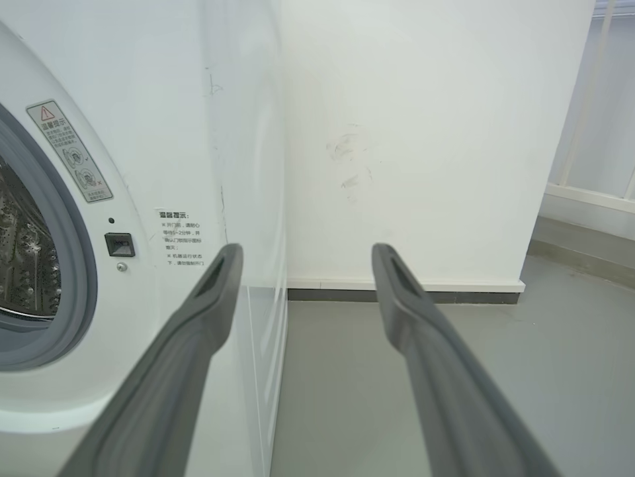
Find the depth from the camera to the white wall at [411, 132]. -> 806 millimetres, roughly.
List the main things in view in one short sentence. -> A white washing machine, a scuffed white wall, a grey floor, part of a white railing and two grey gripper fingers are in view.
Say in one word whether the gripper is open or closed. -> Open
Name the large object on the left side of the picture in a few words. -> A white front-loading washing machine
